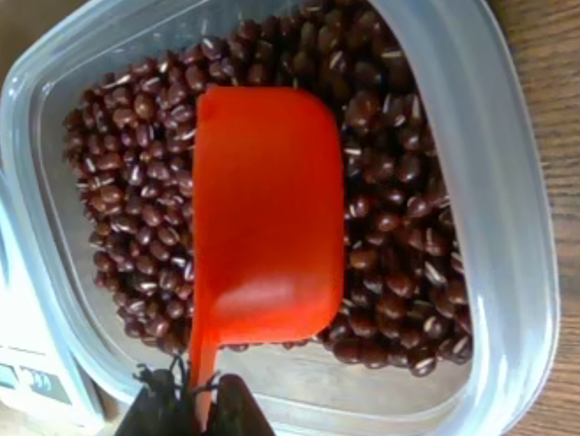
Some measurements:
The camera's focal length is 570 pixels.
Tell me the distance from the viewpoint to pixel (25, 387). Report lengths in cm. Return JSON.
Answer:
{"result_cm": 39.6}
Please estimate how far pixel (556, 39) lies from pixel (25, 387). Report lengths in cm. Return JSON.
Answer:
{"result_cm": 39.3}
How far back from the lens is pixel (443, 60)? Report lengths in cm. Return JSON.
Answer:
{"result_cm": 9.4}
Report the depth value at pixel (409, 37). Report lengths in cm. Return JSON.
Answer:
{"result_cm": 9.3}
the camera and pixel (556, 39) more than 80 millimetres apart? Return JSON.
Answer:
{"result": true}
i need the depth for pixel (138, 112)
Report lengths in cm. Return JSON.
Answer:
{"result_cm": 17.2}
